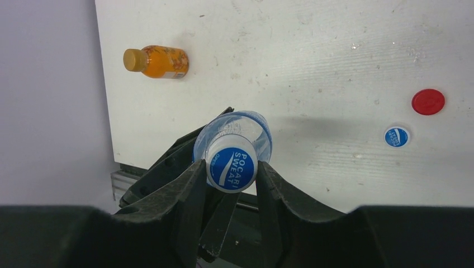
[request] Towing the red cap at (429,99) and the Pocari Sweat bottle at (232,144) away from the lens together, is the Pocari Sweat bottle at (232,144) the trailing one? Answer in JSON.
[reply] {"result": "yes"}
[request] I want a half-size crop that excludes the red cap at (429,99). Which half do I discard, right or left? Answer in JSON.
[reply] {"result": "right"}
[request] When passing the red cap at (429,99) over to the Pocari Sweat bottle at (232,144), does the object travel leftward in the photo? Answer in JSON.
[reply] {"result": "yes"}
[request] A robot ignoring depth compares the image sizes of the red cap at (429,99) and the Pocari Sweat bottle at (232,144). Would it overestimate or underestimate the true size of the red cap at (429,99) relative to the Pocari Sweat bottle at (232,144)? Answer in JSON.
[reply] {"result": "underestimate"}
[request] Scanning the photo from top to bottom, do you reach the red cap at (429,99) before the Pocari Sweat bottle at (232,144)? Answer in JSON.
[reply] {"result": "yes"}
